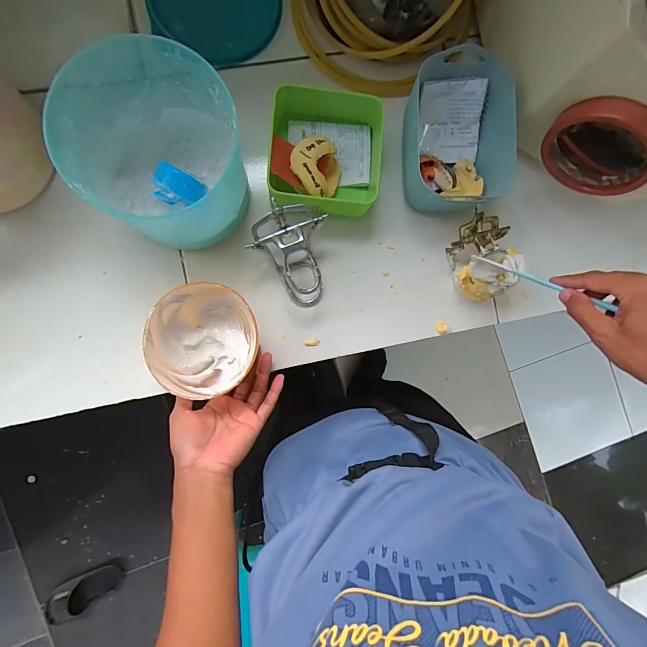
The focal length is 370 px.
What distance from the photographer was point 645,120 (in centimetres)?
36.0

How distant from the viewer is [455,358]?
1.350 meters

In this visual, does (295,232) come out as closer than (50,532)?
Yes

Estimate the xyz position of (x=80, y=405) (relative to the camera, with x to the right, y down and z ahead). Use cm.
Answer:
(-29.7, 10.0, 45.3)

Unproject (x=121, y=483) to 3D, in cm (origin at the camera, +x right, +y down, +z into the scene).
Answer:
(-69.5, 55.2, 127.8)

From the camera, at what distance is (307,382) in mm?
1290

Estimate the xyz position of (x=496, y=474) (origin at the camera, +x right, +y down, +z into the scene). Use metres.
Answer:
(0.193, 0.168, 0.413)

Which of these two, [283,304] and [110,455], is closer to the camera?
[283,304]

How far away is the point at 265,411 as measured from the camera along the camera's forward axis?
437mm

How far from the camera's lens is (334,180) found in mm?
475

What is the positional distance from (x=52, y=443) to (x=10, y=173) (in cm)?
109.3

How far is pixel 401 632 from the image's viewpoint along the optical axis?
20.8cm

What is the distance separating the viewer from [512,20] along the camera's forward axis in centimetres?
43.8

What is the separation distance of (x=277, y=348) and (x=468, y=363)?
1061 mm

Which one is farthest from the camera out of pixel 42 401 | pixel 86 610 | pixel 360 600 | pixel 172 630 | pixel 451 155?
pixel 86 610

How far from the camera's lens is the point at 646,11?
311mm

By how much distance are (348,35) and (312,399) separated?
40.72 inches

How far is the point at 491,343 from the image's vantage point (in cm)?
134.4

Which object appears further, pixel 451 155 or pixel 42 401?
pixel 451 155

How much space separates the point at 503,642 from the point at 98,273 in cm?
51.3

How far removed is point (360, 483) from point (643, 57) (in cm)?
46.0

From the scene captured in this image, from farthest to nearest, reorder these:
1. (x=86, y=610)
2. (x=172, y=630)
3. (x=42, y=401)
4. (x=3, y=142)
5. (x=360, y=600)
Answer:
(x=86, y=610), (x=42, y=401), (x=3, y=142), (x=172, y=630), (x=360, y=600)

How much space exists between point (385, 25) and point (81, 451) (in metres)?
1.423
